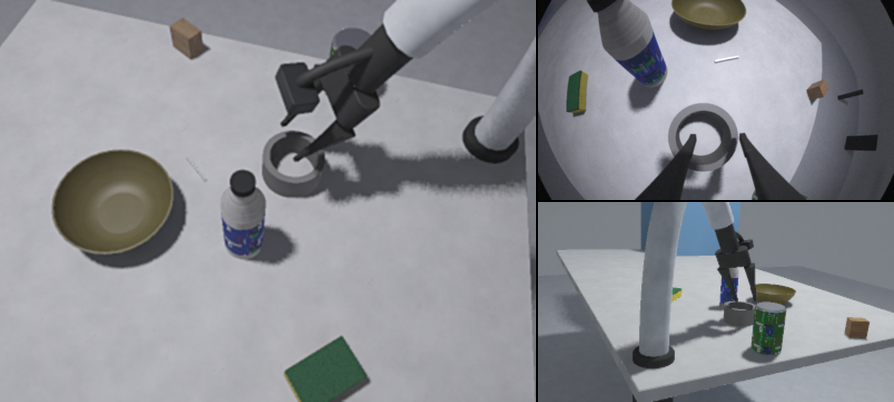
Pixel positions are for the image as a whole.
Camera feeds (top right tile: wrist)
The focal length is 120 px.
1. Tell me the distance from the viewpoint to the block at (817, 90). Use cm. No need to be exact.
~24 cm
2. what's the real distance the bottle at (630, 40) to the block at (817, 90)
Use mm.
~380 mm
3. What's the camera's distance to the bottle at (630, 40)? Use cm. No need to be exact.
~8 cm
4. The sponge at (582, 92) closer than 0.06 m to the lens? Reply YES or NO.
NO
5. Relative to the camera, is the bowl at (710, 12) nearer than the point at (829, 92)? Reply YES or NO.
YES
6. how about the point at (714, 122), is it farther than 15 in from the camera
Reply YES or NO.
NO
